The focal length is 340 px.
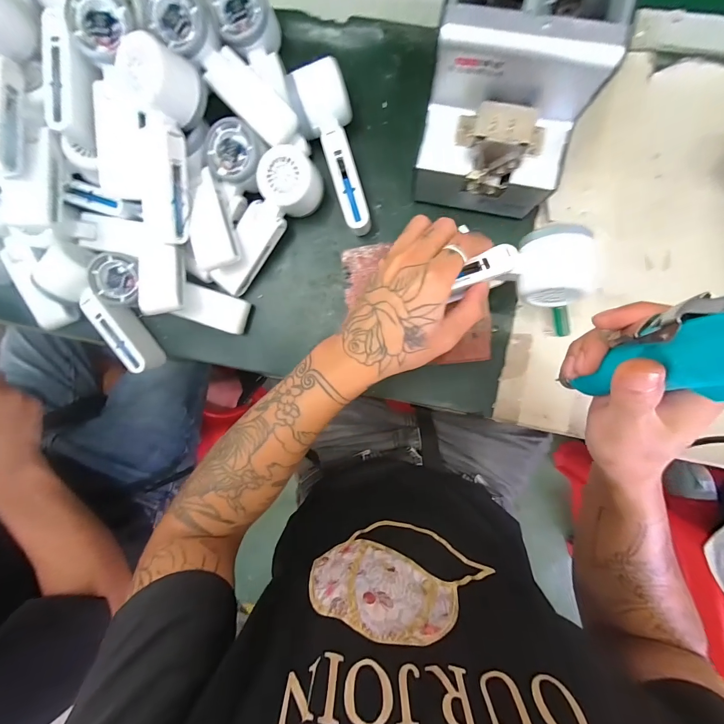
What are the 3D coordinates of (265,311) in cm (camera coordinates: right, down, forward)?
(-11.6, -6.1, 41.3)

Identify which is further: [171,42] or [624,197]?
[624,197]

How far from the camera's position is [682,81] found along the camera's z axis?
347 mm

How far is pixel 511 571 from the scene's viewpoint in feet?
1.15

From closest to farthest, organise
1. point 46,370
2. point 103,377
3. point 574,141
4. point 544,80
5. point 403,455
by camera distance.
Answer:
point 544,80 → point 574,141 → point 403,455 → point 46,370 → point 103,377

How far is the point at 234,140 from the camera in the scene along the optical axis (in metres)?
0.35

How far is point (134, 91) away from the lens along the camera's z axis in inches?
12.32

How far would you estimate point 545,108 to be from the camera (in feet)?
0.97

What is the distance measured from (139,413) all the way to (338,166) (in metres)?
0.53

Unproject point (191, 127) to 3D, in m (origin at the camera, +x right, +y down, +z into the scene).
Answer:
(-0.170, -0.234, 0.342)

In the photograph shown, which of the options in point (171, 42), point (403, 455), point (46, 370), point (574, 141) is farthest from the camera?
point (46, 370)

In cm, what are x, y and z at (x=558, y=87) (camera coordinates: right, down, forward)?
(16.3, -22.8, 28.4)

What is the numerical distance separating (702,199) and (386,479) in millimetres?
494

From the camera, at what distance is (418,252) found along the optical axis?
0.26 m

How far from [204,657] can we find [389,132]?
0.49m

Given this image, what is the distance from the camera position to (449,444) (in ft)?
1.82

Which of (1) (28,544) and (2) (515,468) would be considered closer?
(1) (28,544)

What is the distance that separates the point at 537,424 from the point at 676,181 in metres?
0.30

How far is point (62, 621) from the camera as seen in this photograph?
0.39 m

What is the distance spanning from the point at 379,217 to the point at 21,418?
1.514 feet

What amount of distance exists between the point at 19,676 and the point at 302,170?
22.80 inches

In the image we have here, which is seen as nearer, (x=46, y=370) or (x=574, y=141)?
(x=574, y=141)

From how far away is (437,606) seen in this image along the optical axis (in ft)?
0.85
